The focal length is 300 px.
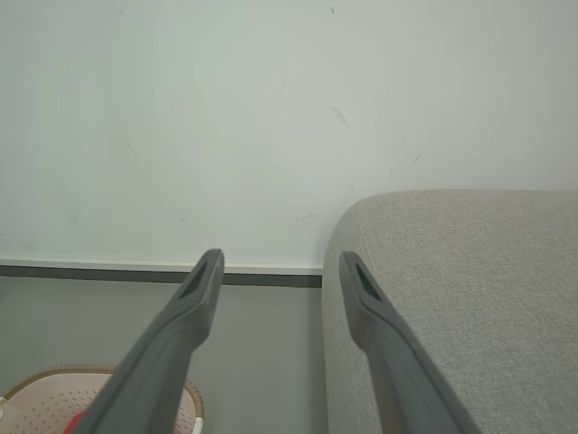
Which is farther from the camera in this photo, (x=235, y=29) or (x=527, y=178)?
(x=527, y=178)

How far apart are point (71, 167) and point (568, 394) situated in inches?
34.00

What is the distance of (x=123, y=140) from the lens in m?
0.618

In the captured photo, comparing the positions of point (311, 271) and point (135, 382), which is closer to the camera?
point (135, 382)

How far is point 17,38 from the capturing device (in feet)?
1.742

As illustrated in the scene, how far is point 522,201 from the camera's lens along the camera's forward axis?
0.396m

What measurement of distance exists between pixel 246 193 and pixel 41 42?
474 mm

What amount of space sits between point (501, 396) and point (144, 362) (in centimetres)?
23.3

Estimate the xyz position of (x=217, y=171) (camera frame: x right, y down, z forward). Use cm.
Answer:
(-15.8, -9.9, 64.1)

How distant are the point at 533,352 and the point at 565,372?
0.022 m

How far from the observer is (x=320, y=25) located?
1.663ft

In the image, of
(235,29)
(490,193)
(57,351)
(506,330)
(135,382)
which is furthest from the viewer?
(57,351)

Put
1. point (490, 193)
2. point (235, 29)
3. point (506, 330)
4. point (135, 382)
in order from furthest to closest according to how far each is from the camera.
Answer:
point (235, 29) → point (490, 193) → point (506, 330) → point (135, 382)

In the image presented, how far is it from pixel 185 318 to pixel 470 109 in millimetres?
643

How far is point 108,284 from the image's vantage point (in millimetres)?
796

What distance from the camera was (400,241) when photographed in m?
0.358

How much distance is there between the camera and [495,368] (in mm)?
201

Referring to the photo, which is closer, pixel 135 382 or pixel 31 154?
pixel 135 382

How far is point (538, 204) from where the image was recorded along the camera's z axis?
15.06 inches

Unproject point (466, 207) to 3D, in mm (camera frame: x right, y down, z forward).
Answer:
(239, -13, 393)

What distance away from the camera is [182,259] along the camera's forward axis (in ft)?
2.513

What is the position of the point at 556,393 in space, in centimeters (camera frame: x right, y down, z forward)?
(17.8, 11.6, 17.6)
